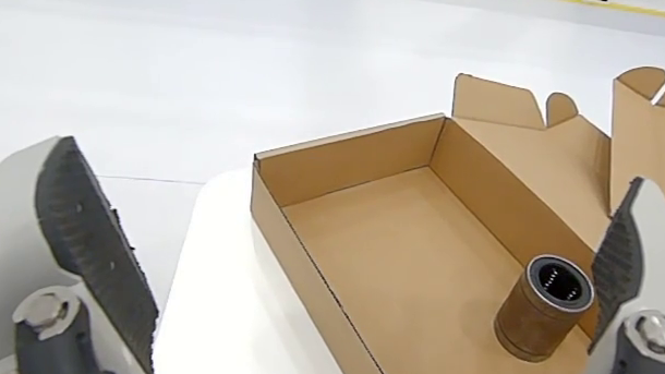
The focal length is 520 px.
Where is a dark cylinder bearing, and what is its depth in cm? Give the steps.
Location: (553, 293)
Endpoints: (507, 350), (575, 265)
Size in the image = sqrt((575 - 507)^2 + (350 - 265)^2) = 109 px
True size ≈ 8.4 cm
Distance from the camera = focal length * true size / size in the image = 520 * 8.4 / 109 = 40.1 cm
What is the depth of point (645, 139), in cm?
61.5
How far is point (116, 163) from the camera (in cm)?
139.4
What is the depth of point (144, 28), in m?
1.89
